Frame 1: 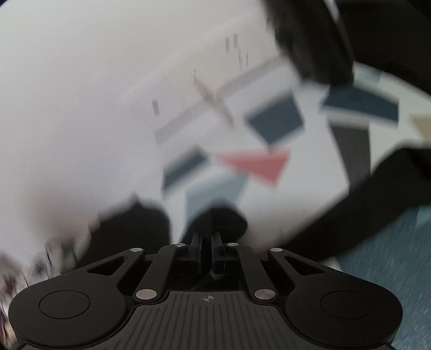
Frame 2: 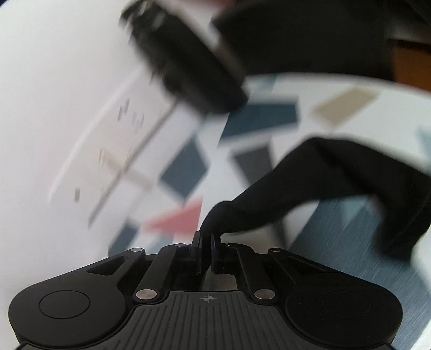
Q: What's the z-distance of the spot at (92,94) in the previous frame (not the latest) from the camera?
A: The depth is 0.278m.
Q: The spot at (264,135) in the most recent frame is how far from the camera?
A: The camera is 0.242m from the spot at (264,135) in the most recent frame.
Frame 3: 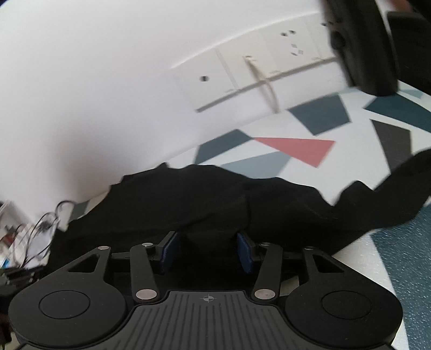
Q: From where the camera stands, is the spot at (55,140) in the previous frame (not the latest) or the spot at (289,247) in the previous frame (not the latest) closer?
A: It looks like the spot at (289,247) in the previous frame (not the latest) is nearer.
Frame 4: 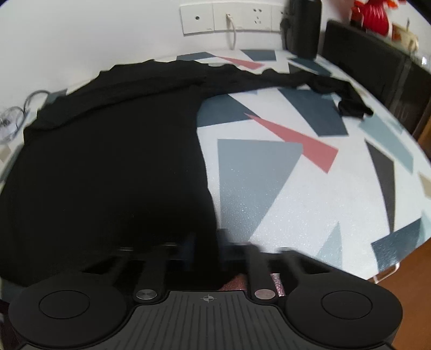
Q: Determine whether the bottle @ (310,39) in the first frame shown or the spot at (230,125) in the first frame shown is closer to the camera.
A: That would be the bottle @ (310,39) in the first frame shown.
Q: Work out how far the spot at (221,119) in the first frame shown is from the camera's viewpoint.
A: It's about 0.343m away.
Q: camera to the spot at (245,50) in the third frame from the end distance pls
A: Close to 0.304m.
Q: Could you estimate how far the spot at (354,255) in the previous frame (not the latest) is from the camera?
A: The camera is 0.111m from the spot at (354,255) in the previous frame (not the latest).
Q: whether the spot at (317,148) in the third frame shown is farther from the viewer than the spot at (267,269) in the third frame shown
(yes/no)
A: yes
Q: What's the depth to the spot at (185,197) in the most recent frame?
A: The camera is 0.189m from the spot at (185,197) in the most recent frame.
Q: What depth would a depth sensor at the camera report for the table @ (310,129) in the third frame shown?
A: Close to 0.243m.
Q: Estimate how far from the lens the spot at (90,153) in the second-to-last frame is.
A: Estimated at 0.410m.
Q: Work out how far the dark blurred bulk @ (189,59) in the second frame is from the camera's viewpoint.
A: 0.258m from the camera.
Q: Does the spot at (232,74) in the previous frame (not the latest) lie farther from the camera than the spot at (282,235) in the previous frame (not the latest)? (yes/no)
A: yes
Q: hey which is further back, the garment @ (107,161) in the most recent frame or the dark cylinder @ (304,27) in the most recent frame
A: The dark cylinder, I'd say.
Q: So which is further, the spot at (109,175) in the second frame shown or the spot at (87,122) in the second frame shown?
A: I'd go with the spot at (109,175) in the second frame shown.
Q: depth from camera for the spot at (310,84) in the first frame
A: Somewhere near 0.291m.
